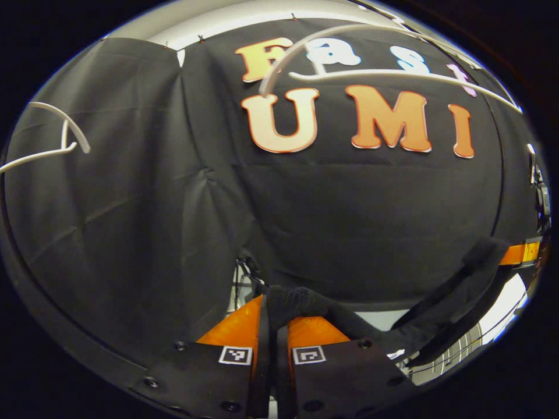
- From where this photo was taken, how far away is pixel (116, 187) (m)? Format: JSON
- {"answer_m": 0.442}
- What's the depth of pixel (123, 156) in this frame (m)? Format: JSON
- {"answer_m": 0.458}
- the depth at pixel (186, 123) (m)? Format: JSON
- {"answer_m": 0.767}
